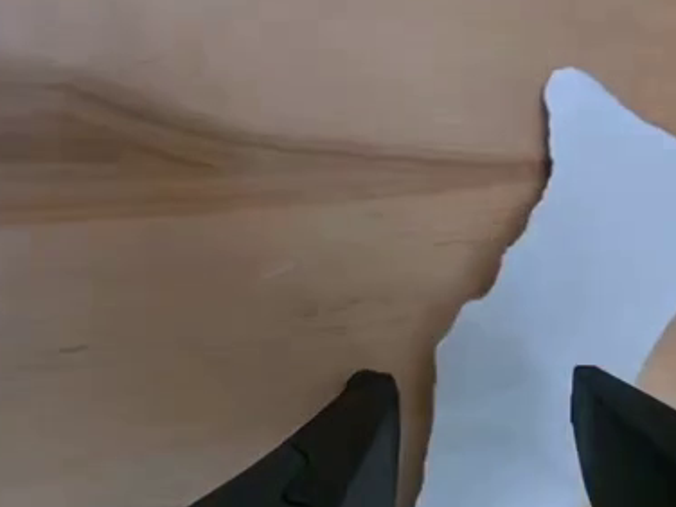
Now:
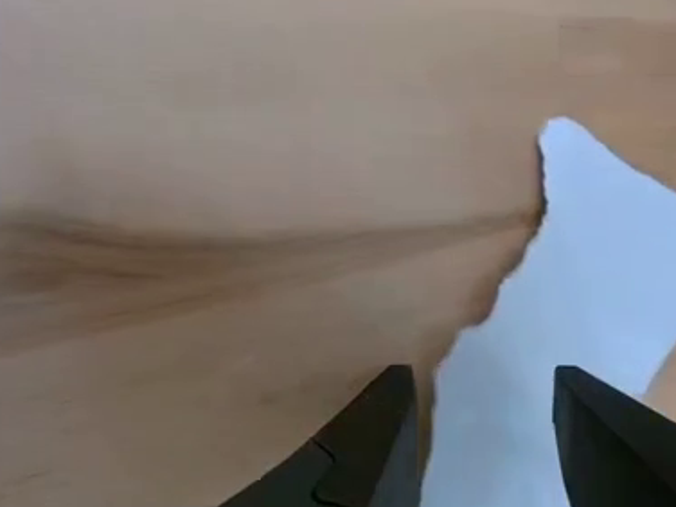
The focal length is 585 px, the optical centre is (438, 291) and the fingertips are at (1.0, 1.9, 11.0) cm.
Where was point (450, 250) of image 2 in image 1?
[461, 195]
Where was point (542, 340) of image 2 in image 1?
[544, 316]
